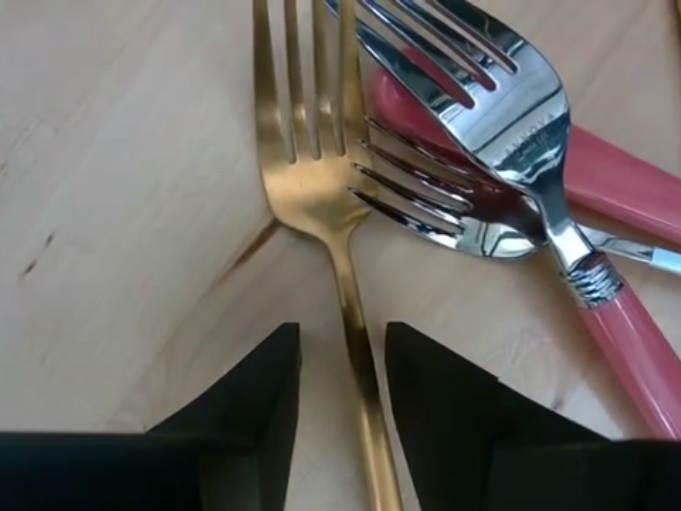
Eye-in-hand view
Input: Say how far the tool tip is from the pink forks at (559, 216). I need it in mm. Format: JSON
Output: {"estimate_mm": 55}
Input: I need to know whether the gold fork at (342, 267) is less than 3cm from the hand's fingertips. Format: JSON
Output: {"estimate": true}
